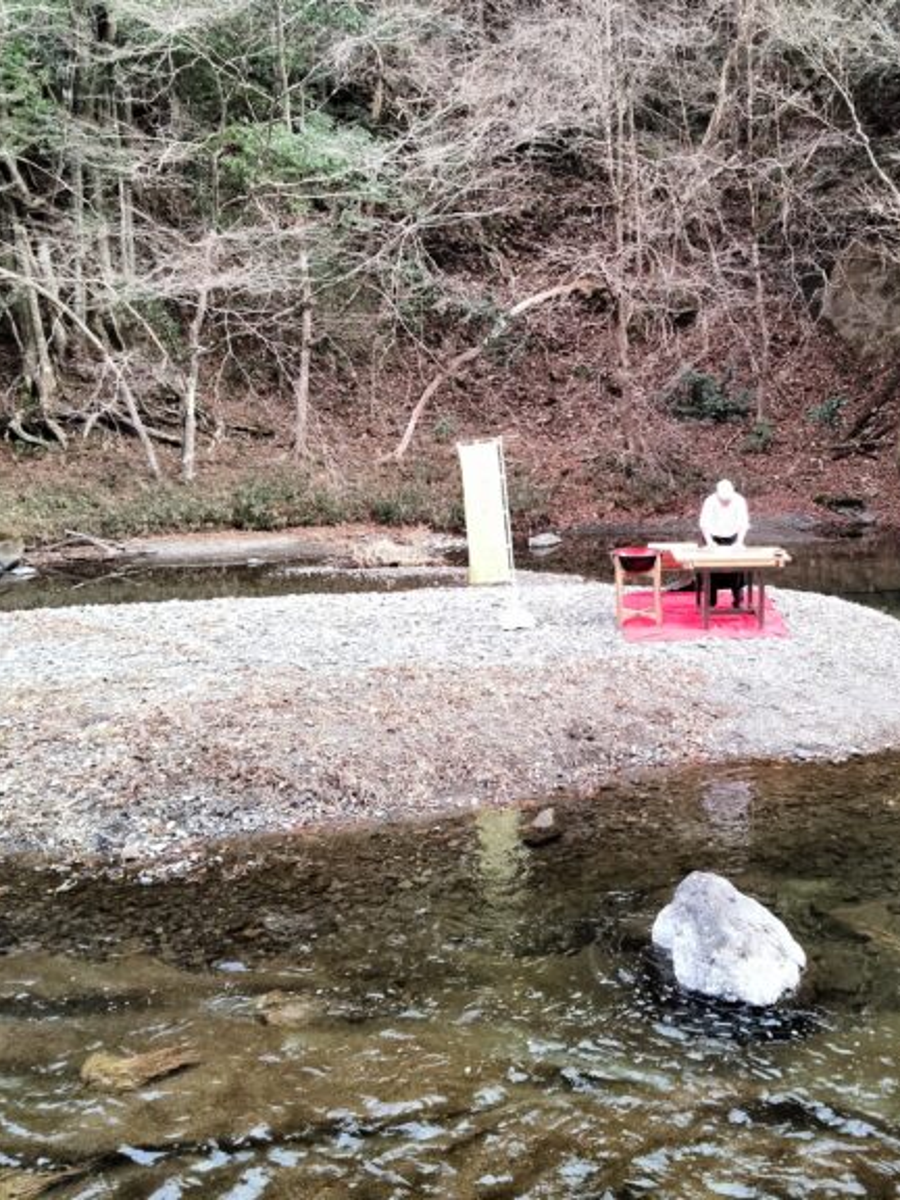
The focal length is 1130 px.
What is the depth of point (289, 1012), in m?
4.891
